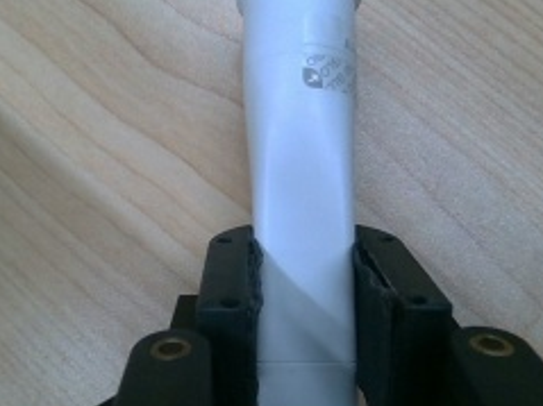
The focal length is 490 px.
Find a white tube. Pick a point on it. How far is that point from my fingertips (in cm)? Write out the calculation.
Where the fingertips would meet: at (297, 269), depth ≈ 11.2 cm
White tube: at (301, 187), depth ≈ 7.9 cm
Ahead = object depth - fingertip depth = 7.9 - 11.2 = -3.3 cm
Right of the fingertips ≈ -0.2 cm
Down from the fingertips ≈ -1.6 cm
Distance = √(ahead² + right² + down²) = √((-3.3)² + (-0.2)² + (-1.6)²) = 3.7 cm
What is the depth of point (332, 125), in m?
0.079
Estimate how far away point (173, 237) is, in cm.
11.2
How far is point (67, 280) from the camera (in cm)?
11.1
